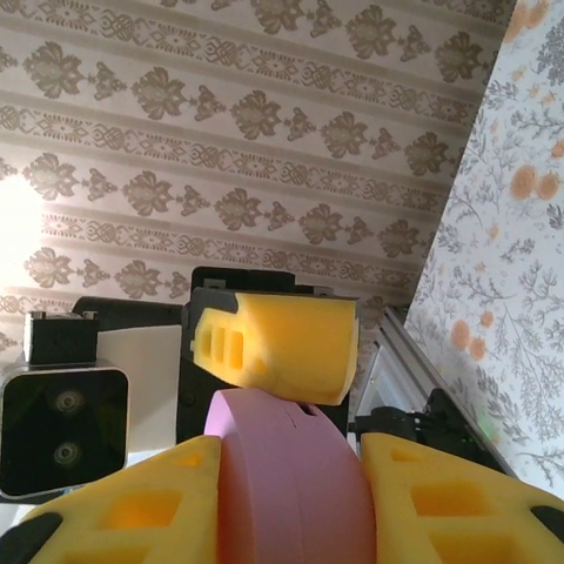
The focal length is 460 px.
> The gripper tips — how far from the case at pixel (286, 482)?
Approximately 0.8 in.
